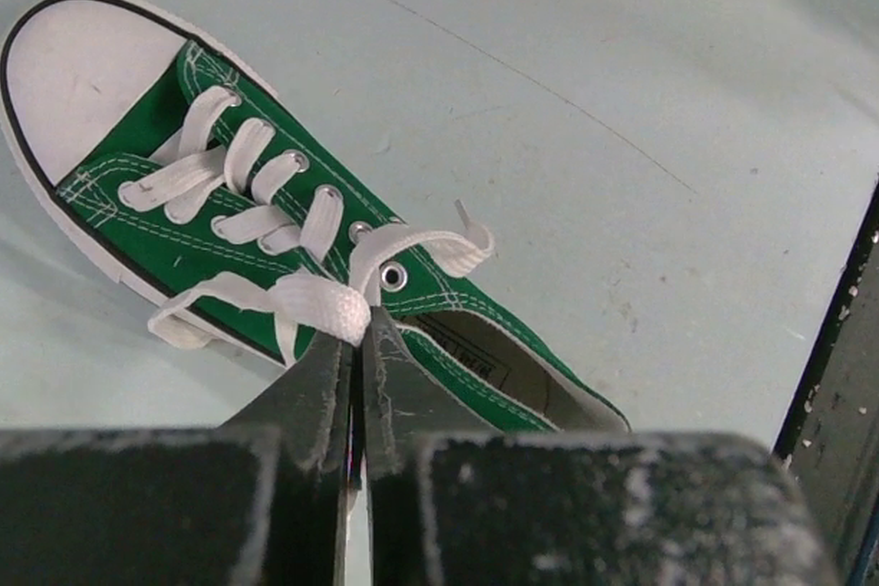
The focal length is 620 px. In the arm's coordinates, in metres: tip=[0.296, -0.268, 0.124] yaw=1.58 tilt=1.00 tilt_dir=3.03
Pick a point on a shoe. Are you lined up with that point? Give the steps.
Shoe: pixel (193, 190)
Where the gripper would land, going straight down: (310, 313)
Gap right in the image ≈ -0.045 m
Gap up in the image ≈ 0.041 m
Image right, in the arm's axes = (cos(yaw), sin(yaw)) = (cos(1.58), sin(1.58)) = (-0.009, 1.000)
Image up, in the arm's axes = (-sin(yaw), cos(yaw)) = (-1.000, -0.009)
Move = gap right × image right + gap up × image up = -0.045 × (-0.009, 1.000) + 0.041 × (-1.000, -0.009) = (-0.041, -0.045) m
New position = tip + move = (0.296, -0.268) + (-0.041, -0.045) = (0.255, -0.313) m
Length of the move = √((-0.041)² + (-0.045)²) = 0.061 m
Lined up (within 0.02 m)? 0.061 ≥ 0.02, so no
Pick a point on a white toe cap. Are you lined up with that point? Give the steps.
White toe cap: pixel (92, 50)
Where the gripper would land, going straight down: (310, 313)
Gap right in the image ≈ -0.081 m
Gap up in the image ≈ 0.091 m
Image right, in the arm's axes = (cos(yaw), sin(yaw)) = (cos(1.58), sin(1.58)) = (-0.009, 1.000)
Image up, in the arm's axes = (-sin(yaw), cos(yaw)) = (-1.000, -0.009)
Move = gap right × image right + gap up × image up = -0.081 × (-0.009, 1.000) + 0.091 × (-1.000, -0.009) = (-0.090, -0.082) m
New position = tip + move = (0.296, -0.268) + (-0.090, -0.082) = (0.206, -0.350) m
Length of the move = √((-0.090)² + (-0.082)²) = 0.122 m
Lined up (within 0.02 m)? 0.122 ≥ 0.02, so no
